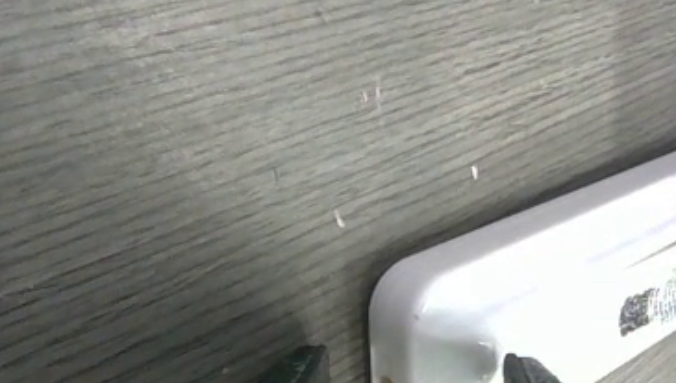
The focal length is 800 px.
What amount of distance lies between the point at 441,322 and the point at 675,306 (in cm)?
7.4

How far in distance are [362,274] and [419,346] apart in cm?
1.8

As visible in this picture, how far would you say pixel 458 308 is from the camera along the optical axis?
14.6 cm

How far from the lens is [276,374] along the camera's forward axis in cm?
12.6

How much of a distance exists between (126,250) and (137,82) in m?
0.03

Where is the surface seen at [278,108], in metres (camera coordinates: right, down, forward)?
(-0.009, -0.013, 0.132)

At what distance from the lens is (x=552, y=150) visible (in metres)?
0.18

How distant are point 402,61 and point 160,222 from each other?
0.05m

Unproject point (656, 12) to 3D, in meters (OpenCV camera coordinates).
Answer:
(0.076, -0.043, 0.188)

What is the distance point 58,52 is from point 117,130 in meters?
0.01

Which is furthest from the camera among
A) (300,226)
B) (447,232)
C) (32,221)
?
(447,232)

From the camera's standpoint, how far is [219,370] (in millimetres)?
138

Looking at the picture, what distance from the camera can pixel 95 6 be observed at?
110mm

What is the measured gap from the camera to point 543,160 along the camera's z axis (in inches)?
6.97

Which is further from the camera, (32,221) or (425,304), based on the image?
(425,304)

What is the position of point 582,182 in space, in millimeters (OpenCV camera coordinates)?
(59, -2, 189)

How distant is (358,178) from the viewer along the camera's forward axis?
0.15 meters

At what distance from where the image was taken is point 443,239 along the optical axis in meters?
0.16

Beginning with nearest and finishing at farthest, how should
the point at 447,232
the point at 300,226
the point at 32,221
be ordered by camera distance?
1. the point at 32,221
2. the point at 300,226
3. the point at 447,232

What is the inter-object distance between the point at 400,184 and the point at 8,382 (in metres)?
0.07

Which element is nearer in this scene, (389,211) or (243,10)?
(243,10)

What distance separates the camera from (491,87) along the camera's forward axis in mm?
161

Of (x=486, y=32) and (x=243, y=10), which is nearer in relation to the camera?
(x=243, y=10)
